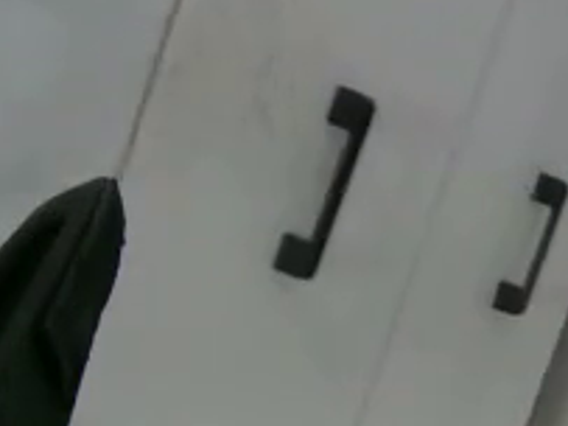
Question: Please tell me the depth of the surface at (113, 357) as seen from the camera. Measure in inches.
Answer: 15.2 inches.

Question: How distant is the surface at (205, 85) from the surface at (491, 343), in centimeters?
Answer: 26.2 centimeters.

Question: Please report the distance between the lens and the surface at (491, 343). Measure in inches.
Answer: 21.4 inches.

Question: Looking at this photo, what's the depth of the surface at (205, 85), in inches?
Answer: 14.9 inches.

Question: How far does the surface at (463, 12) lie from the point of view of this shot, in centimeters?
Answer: 45.8 centimeters.

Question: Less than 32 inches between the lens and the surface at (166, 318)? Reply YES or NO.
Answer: YES.

